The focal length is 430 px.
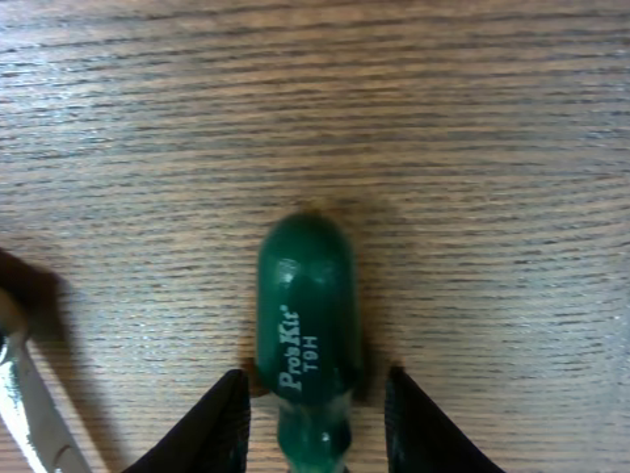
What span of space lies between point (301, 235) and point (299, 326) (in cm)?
1.4

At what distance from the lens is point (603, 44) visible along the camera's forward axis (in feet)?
0.215

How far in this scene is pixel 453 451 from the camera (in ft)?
0.197

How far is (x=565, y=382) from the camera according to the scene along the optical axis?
93mm

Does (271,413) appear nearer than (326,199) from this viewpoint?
No

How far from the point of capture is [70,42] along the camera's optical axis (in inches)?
2.78

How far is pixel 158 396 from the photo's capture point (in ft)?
0.336

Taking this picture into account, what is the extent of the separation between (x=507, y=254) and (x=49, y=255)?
9.2 centimetres

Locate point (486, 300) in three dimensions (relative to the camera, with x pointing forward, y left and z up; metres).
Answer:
(0.086, -0.035, -0.013)

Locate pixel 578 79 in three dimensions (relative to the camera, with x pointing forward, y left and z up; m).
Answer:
(0.068, -0.043, 0.025)

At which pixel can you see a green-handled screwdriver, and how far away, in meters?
(306,315), 0.067 meters

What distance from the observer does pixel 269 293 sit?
0.226 feet

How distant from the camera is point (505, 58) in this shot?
67 mm

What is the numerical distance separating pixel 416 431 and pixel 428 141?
48 millimetres

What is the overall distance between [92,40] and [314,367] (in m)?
0.065

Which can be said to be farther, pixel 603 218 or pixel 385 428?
pixel 385 428

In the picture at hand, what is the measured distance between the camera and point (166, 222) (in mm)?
83
